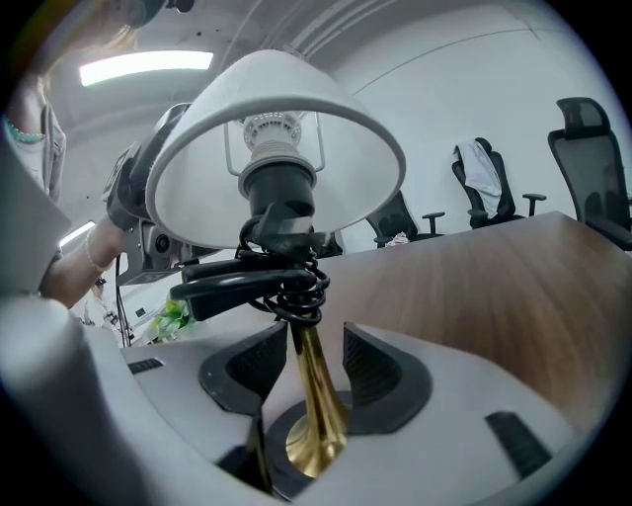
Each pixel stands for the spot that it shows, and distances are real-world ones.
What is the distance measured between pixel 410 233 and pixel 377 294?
1.385 m

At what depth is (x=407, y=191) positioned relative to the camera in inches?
53.45

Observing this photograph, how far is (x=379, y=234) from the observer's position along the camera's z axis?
139.6cm

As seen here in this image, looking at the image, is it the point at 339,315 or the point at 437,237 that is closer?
the point at 339,315

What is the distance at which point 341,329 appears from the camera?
262 millimetres

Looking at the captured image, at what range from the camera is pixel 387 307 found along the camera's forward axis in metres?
0.262

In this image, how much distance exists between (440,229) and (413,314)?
1.573m

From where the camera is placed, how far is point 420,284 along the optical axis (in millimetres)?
274

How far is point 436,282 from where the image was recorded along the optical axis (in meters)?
0.252

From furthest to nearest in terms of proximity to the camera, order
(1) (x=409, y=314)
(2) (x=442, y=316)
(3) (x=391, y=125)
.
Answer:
(3) (x=391, y=125) → (1) (x=409, y=314) → (2) (x=442, y=316)

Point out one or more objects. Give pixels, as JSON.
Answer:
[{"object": "brass stem", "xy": [314, 385]}, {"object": "black cord", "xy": [286, 283]}]

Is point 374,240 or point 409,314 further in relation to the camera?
point 374,240

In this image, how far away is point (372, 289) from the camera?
34.4 cm

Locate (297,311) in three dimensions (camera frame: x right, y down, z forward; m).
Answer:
(-0.011, 0.038, 0.090)

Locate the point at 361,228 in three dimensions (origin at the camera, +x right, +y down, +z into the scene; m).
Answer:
(0.620, -0.299, 1.911)

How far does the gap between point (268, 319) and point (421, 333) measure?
0.396 metres

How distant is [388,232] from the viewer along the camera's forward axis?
139.3cm

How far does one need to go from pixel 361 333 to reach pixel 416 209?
1727mm
